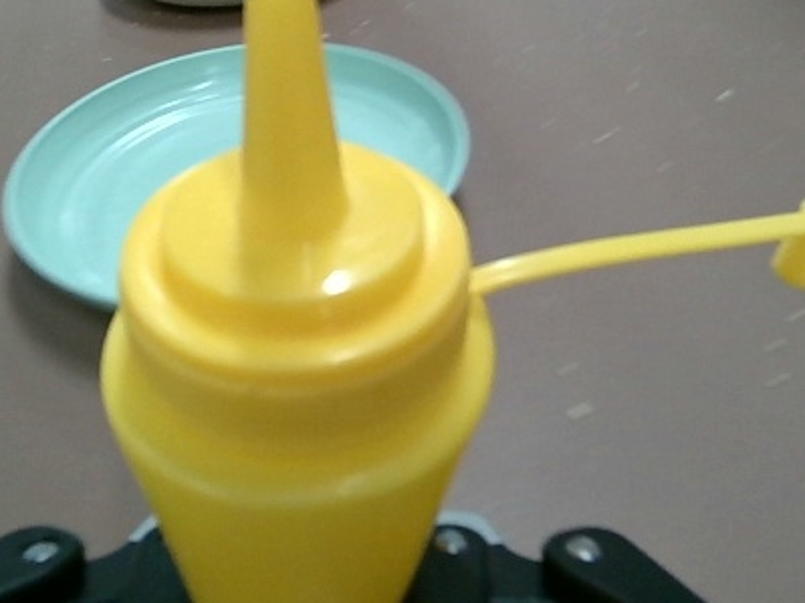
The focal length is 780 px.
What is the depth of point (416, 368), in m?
0.074
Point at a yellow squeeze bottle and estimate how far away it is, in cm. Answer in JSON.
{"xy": [299, 347], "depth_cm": 7.0}
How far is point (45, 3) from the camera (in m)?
0.559
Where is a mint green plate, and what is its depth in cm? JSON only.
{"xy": [124, 140], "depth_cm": 39.0}
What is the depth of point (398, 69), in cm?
39.5
